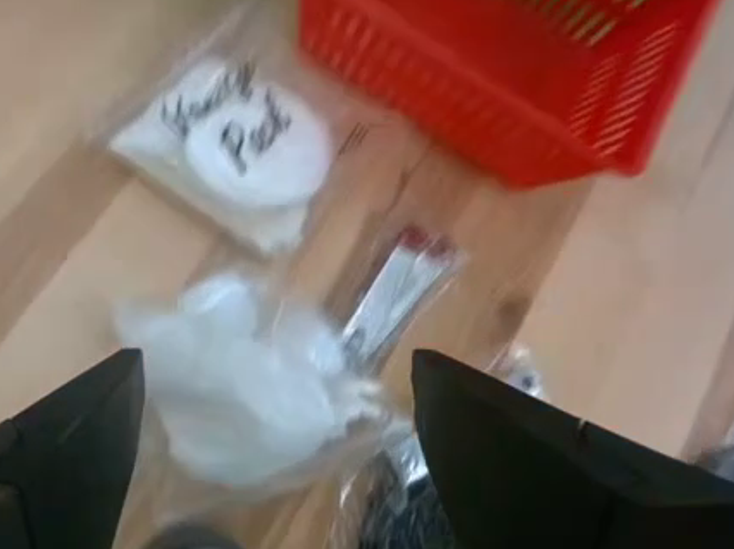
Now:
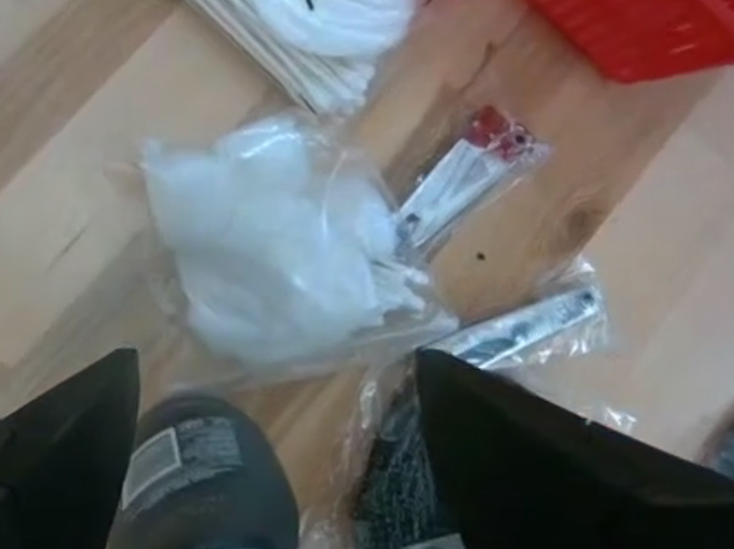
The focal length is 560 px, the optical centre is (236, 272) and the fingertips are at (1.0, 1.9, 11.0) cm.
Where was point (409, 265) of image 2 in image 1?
[361, 377]
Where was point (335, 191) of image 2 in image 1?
[282, 330]
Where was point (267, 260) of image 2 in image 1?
[232, 396]
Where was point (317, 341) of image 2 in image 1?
[289, 458]
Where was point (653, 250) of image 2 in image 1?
[579, 328]
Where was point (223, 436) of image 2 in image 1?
out of view
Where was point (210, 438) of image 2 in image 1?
out of view
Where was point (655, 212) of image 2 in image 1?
[573, 295]
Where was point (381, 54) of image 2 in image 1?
[310, 198]
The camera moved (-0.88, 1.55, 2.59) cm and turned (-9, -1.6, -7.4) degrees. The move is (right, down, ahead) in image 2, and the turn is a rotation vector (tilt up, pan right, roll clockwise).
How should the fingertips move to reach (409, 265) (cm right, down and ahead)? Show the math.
In image 1: (361, 377)
Lens distortion: small
With the camera's turn undone = (361, 377) rotated by (9, 1.6, 7.4) degrees = (366, 304)
Disparity in x = 366 - 409 = -43 px
Pixels from centre = 366 - 236 = 130 px
Depth = (focal length · move right - pixels from centre · move ahead) / disparity = (560 · (-0.88) - 130 · 2.59) / (-43) = (-492.8 - 336.7) / (-43) = -829.5 / (-43) = 19.3 cm
Right of the camera = (x - centre x) · depth / focal length = (409 - 236) · 19.3 / 560 = 6.0 cm
Down from the camera = (y - centre y) · depth / focal length = (265 - 272) · 19.3 / 560 = -0.2 cm
Offset = (right, down, depth) - fingertips = (6.0, -0.2, 19.3) - (1.0, 1.9, 11.0) = (5.0, -2.1, 8.3) cm
Would the fingertips close on that exact spot? no
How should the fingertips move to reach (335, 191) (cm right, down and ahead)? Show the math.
In image 1: (282, 330)
Lens distortion: small
With the camera's turn undone = (282, 330) rotated by (9, 1.6, 7.4) degrees = (295, 249)
Disparity in y = 249 - 191 = 58 px
Pixels from centre = 249 - 272 = -23 px
Depth = (focal length · move down - pixels from centre · move ahead) / disparity = (560 · 1.55 - (-23) · 2.59) / 58 = (868 - (-59.57)) / 58 = 927.57 / 58 = 16.0 cm
Right of the camera = (x - centre x) · depth / focal length = (335 - 236) · 16.0 / 560 = 2.8 cm
Down from the camera = (y - centre y) · depth / focal length = (191 - 272) · 16.0 / 560 = -2.3 cm
Offset = (right, down, depth) - fingertips = (2.8, -2.3, 16.0) - (1.0, 1.9, 11.0) = (1.8, -4.2, 5.0) cm
Would the fingertips close on that exact spot? no
